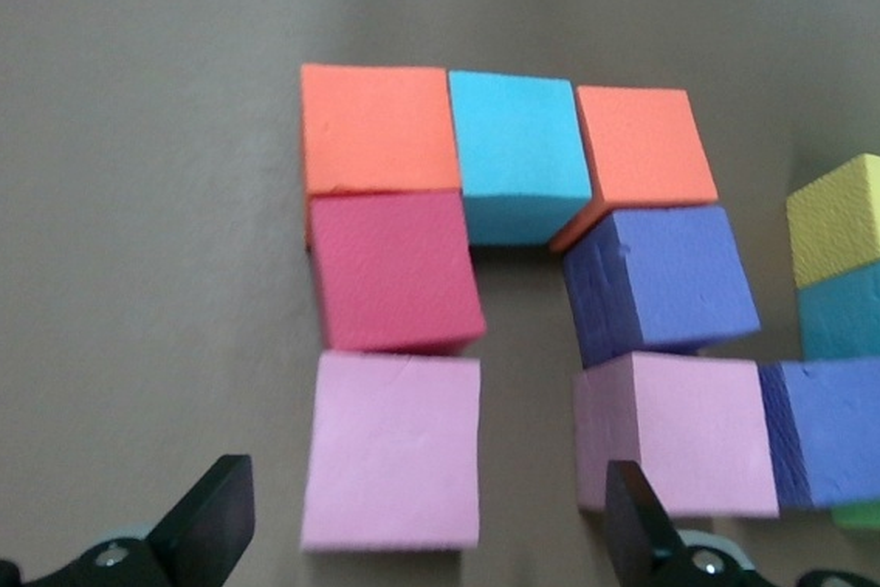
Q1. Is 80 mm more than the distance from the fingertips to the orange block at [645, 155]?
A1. No.

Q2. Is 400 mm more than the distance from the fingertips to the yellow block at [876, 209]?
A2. Yes.

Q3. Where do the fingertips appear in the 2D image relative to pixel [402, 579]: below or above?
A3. Above.

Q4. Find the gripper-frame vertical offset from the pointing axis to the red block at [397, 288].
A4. 47 mm up.

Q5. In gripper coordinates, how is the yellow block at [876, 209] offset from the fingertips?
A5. 218 mm right, 77 mm up, 148 mm forward.

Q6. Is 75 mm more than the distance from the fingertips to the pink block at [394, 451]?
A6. Yes.

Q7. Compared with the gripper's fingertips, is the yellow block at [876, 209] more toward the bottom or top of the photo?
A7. Top.

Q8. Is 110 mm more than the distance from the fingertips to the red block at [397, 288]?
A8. Yes.

